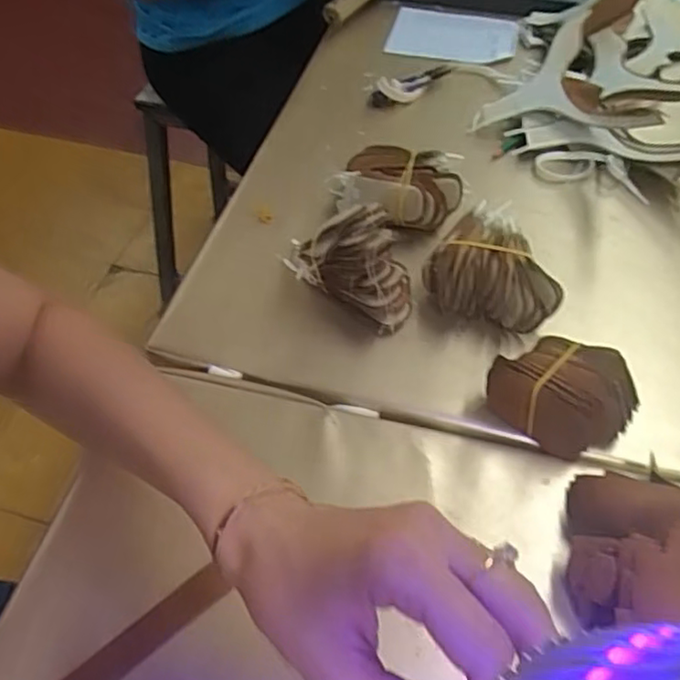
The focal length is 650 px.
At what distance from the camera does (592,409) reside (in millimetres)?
396

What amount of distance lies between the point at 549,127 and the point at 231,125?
1.474 feet

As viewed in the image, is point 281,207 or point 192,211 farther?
point 192,211

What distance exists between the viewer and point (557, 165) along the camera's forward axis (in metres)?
0.594

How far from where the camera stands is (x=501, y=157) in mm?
601

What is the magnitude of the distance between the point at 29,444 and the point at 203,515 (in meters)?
0.980

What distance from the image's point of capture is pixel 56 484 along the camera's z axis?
1.107 m

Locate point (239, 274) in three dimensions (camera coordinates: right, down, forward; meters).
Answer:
(-0.081, -0.053, 0.520)

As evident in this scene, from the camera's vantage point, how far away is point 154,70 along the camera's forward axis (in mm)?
906

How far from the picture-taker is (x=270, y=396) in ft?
1.453

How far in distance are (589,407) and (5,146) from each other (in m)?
1.595

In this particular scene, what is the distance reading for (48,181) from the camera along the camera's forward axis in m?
1.564

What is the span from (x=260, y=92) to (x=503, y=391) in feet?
2.018

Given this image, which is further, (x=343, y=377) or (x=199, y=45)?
(x=199, y=45)

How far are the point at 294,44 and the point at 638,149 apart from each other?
1.607ft

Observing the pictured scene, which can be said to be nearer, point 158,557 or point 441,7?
point 158,557

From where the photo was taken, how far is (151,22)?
85.5 cm

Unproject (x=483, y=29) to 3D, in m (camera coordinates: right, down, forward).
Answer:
(0.161, -0.349, 0.727)

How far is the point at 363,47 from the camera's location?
0.700m

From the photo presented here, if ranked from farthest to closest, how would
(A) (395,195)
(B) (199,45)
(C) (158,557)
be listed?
(B) (199,45) → (A) (395,195) → (C) (158,557)

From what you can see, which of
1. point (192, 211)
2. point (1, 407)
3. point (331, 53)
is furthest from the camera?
point (192, 211)

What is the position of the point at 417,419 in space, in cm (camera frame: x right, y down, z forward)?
(5.2, 5.4, 43.9)

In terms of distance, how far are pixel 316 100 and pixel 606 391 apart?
417 mm
